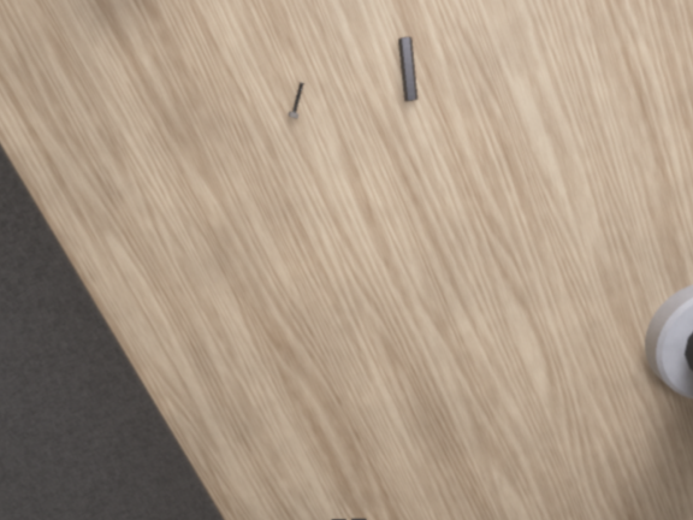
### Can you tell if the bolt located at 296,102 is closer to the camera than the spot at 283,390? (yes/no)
yes

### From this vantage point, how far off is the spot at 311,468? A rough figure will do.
469 mm

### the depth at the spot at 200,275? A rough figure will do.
427 mm

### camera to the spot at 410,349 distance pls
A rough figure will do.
442 mm

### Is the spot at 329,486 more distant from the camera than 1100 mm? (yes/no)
no

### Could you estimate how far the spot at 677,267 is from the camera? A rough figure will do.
425 mm

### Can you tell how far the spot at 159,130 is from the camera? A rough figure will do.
400 mm

